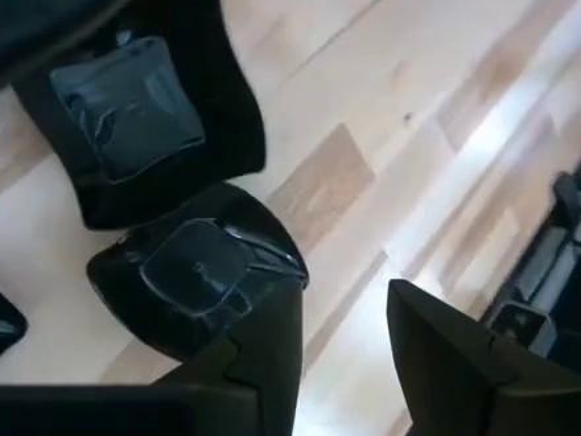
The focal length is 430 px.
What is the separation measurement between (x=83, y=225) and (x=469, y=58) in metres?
0.295

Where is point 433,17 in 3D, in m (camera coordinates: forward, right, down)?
(0.302, 0.102, -0.143)

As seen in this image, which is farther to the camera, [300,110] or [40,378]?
[300,110]

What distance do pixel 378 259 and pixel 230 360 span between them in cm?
24.4

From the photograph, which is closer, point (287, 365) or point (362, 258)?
point (287, 365)

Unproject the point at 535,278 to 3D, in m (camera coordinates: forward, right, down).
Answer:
(0.413, 0.245, 0.060)

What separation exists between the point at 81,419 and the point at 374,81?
0.904ft

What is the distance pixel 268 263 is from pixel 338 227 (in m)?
0.074

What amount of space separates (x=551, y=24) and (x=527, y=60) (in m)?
0.052

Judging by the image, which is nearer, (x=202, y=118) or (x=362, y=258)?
(x=202, y=118)

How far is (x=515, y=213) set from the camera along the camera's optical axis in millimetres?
386

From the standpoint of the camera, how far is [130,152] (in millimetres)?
203

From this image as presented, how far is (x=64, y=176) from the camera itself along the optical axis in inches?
7.53

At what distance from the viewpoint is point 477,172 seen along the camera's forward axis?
0.348 metres

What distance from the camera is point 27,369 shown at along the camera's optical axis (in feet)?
0.628

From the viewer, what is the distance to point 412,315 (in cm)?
8.5

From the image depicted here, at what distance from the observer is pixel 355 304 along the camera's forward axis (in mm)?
292

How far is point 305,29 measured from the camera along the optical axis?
0.813 ft

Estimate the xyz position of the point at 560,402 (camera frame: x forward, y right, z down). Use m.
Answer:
(0.043, 0.029, 0.020)

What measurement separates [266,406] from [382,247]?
0.249 meters

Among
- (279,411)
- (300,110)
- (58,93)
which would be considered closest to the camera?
(279,411)

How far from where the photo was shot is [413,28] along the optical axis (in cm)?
29.3

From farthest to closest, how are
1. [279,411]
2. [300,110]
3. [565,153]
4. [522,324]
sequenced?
[565,153] > [522,324] > [300,110] > [279,411]
